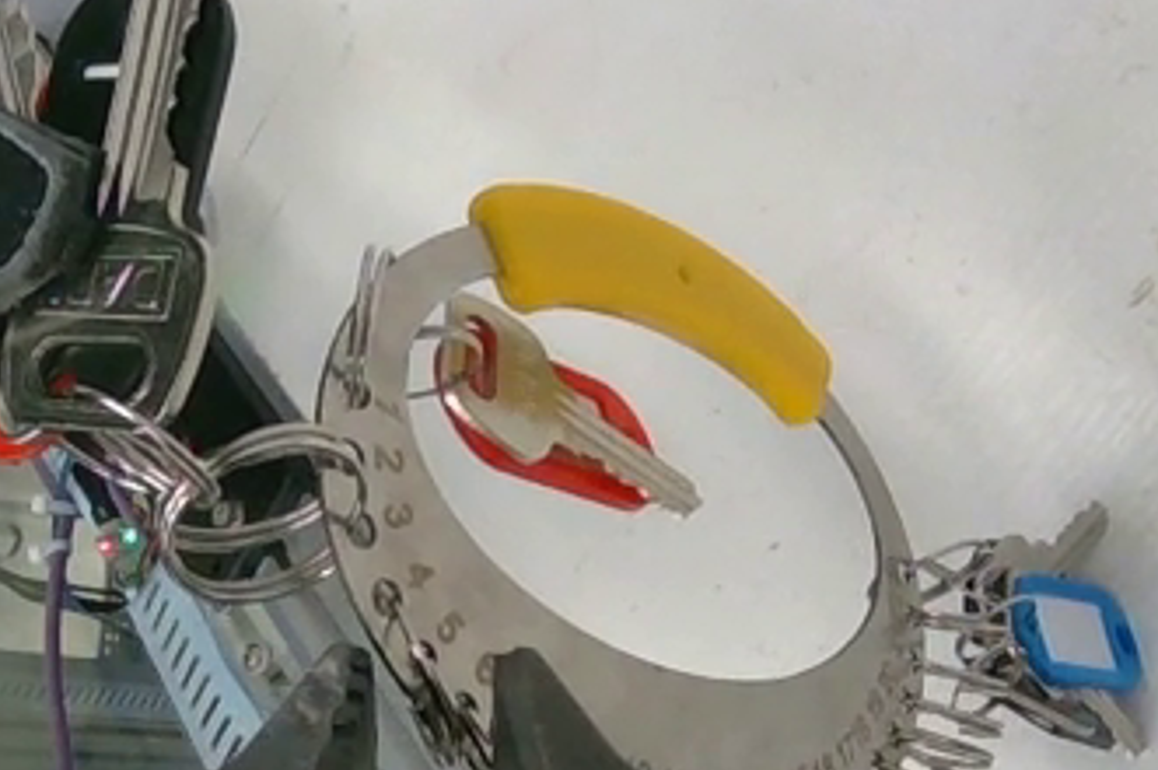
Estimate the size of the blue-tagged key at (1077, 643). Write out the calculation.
True size ≈ 2.2 cm
Endpoints: (1077, 582), (1077, 687)
Apparent size = 687 - 582 = 105 px
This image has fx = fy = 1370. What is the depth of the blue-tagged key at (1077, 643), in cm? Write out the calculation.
Distance from the camera = focal length × true size / apparent size = 1370 × 2.2 / 105 = 28.7 cm
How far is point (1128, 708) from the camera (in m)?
0.284
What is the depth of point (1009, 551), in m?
0.290
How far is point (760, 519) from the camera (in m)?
0.357
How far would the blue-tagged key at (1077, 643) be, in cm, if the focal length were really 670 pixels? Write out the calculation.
Distance from the camera = focal length × true size / apparent size = 670 × 2.2 / 105 = 14.0 cm
